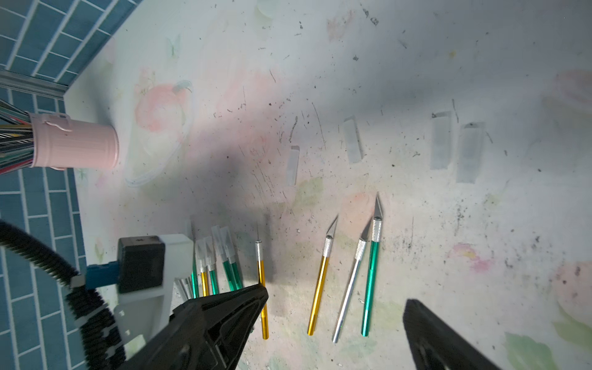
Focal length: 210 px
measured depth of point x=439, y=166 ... 0.181 meters.
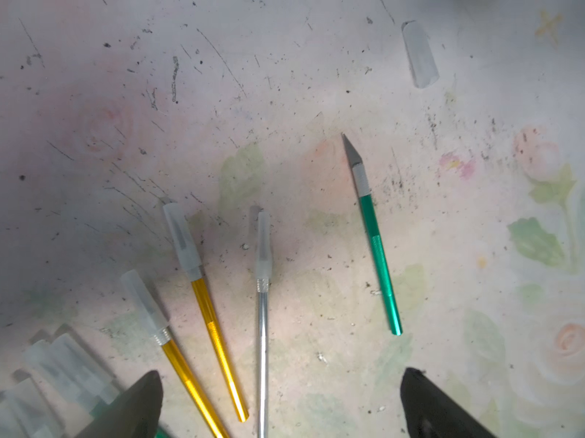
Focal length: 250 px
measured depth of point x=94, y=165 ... 0.148 meters.
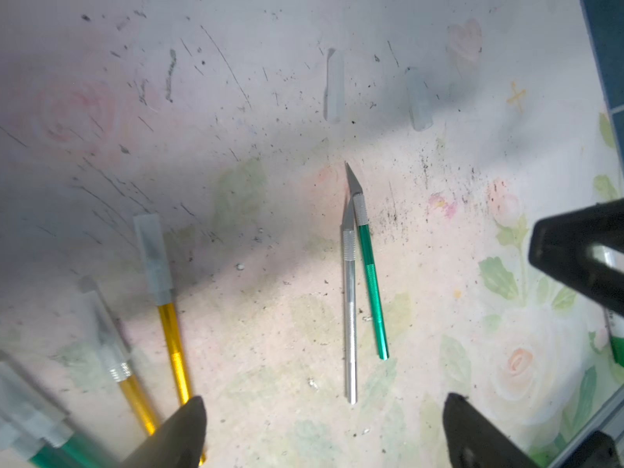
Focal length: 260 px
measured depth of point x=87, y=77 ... 0.147 meters.
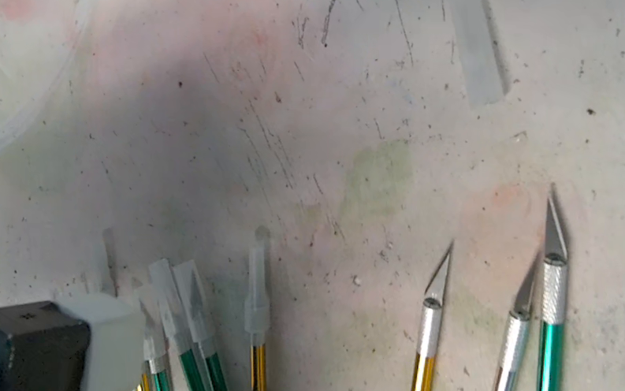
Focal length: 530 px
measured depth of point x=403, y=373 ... 0.242 meters.
